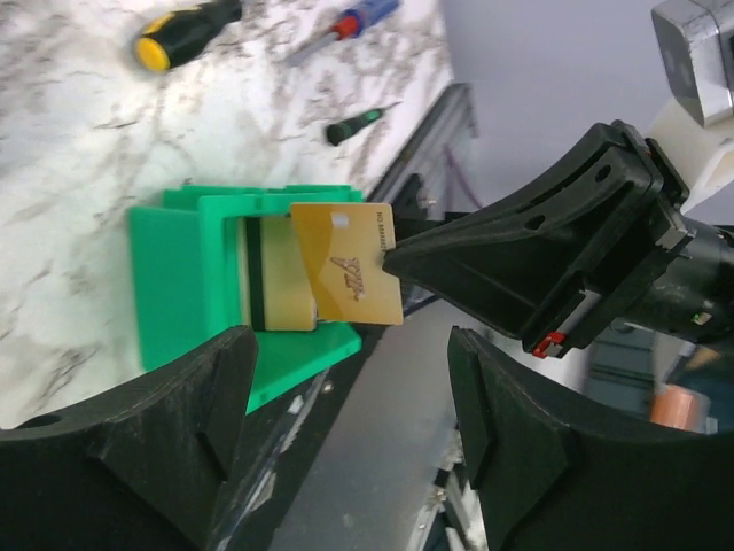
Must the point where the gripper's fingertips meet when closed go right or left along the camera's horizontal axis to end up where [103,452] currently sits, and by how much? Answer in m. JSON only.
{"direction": "left", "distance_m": 0.033}

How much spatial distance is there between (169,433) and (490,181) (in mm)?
761

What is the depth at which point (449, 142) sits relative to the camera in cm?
64.9

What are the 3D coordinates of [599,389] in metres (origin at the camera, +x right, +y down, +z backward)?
(1.194, 0.568, -2.334)

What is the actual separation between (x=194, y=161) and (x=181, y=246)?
0.293 ft

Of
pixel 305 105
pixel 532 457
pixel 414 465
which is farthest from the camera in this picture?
pixel 414 465

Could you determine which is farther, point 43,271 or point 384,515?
point 384,515

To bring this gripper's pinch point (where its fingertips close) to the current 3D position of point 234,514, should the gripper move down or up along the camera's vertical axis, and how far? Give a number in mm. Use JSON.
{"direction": "down", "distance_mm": 171}

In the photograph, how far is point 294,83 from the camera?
0.362 meters

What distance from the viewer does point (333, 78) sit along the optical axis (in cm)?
40.4

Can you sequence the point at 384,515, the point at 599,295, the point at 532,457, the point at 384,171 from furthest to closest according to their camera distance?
the point at 384,515 > the point at 384,171 > the point at 599,295 > the point at 532,457

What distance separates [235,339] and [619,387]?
101.55 inches

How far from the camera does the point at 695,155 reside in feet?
0.570

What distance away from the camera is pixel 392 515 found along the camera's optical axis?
2.148ft

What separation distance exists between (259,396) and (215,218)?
0.106 meters

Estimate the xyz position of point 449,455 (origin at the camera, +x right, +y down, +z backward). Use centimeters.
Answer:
(14.7, 32.8, -84.4)

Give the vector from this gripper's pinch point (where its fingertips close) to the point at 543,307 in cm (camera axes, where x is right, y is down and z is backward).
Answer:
(8.9, -0.6, -6.6)

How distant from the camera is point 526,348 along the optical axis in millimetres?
227

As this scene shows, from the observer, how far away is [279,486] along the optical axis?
16.01 inches

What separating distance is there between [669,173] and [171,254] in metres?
0.234

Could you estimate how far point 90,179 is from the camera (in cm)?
23.7

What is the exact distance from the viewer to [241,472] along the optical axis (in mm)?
363

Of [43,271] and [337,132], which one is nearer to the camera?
[43,271]

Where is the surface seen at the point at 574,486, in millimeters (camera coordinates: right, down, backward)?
(28, 28, -62)

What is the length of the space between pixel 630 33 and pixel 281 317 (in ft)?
1.754

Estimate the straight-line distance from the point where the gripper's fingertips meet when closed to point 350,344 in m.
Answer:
0.190

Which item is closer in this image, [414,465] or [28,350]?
[28,350]
